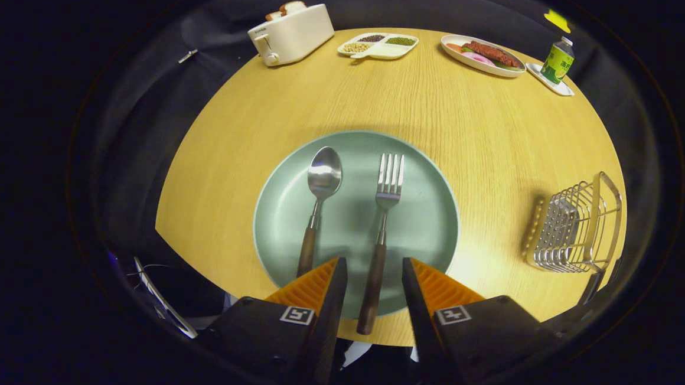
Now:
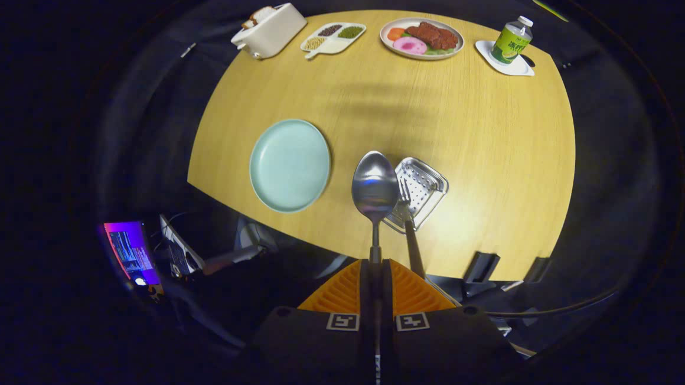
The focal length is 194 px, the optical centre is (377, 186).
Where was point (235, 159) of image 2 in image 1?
[224, 199]
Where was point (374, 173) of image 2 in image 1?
moved
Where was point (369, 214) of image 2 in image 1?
moved
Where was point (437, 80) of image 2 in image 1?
[521, 95]
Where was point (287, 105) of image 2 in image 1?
[327, 113]
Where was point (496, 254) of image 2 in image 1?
[600, 269]
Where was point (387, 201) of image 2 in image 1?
moved
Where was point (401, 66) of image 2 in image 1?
[480, 79]
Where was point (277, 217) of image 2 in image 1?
hidden
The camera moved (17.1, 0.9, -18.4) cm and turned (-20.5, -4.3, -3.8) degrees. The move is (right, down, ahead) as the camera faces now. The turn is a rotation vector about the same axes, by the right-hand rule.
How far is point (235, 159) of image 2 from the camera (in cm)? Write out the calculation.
In image 1: (224, 199)
Lens distortion: too large to triangulate
Depth by eye ≈ 42.6 cm
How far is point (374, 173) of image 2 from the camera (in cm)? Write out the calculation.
In image 1: it moved, so can't triangulate
Depth by eye ≈ 15.7 cm
